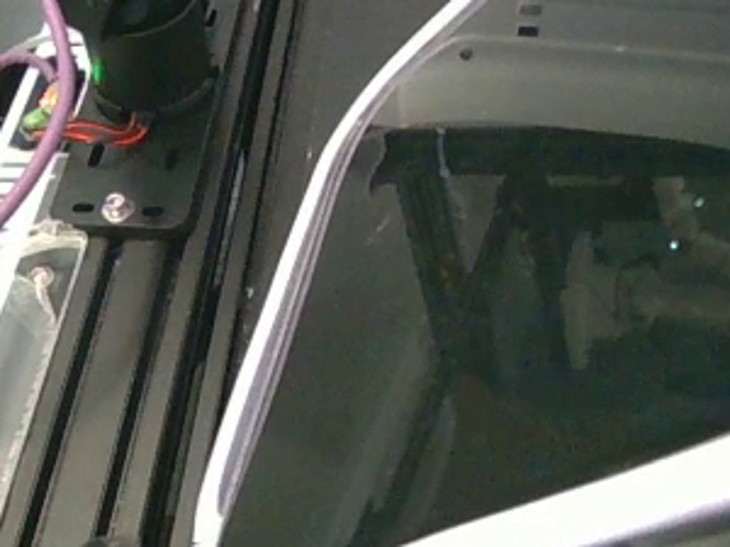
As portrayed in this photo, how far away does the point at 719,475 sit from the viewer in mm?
46

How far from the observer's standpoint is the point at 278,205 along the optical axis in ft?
1.523

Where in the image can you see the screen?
(609, 324)

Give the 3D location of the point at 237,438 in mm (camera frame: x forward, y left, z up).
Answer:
(92, 12, -16)

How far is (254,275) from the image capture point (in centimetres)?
44.1

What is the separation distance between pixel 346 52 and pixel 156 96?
0.118m

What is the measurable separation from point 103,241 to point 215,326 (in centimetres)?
7.6

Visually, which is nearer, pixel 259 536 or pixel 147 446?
pixel 259 536

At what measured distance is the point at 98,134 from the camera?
45.9cm

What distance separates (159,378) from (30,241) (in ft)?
0.344

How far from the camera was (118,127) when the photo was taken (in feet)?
1.548

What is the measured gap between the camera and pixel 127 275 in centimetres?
43.8

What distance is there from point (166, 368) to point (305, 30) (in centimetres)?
23.4

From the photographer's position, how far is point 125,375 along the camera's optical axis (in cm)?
40.5

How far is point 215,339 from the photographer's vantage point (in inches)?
16.48

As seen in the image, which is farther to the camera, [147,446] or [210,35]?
[210,35]

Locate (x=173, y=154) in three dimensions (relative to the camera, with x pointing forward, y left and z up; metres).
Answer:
(0.466, 0.095, 0.059)
